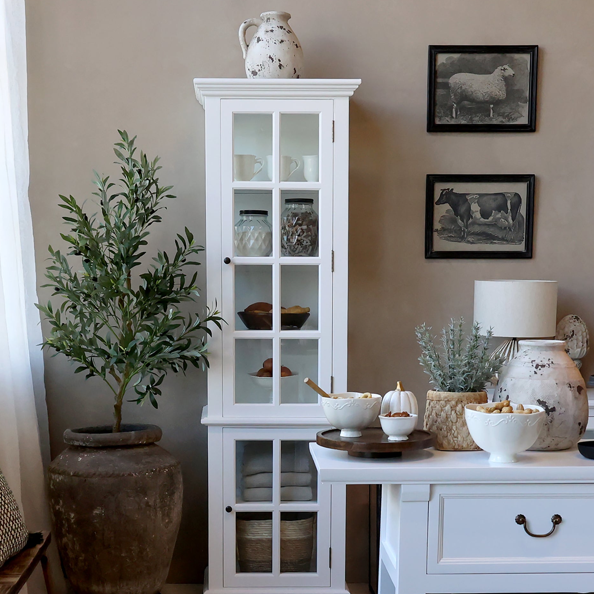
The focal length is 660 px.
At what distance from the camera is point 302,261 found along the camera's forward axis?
2.60m

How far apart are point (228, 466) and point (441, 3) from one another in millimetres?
2194

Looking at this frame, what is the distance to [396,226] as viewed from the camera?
116 inches

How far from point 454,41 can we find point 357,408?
2092 mm

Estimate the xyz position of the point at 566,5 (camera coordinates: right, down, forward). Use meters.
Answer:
(1.20, -1.29, 2.93)

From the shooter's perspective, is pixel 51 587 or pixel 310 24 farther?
pixel 310 24

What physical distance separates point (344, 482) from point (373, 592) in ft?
5.47

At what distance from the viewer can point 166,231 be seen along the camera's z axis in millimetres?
2905

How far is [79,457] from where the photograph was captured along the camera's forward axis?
2467 millimetres

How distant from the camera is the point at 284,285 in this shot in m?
2.62

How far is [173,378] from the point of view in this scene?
2928 mm

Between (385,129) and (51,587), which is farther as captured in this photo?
(385,129)

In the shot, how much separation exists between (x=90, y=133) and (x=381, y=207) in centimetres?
132

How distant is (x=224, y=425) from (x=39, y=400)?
2.71 ft

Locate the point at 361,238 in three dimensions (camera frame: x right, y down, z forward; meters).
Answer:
(0.29, -0.26, 2.94)

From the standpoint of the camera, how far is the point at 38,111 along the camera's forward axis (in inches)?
113

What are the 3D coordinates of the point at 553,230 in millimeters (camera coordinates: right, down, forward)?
(1156, -297, 2961)

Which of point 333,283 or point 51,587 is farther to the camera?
point 333,283

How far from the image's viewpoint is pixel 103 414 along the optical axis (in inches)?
115

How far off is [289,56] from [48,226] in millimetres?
1276

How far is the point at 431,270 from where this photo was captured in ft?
9.68
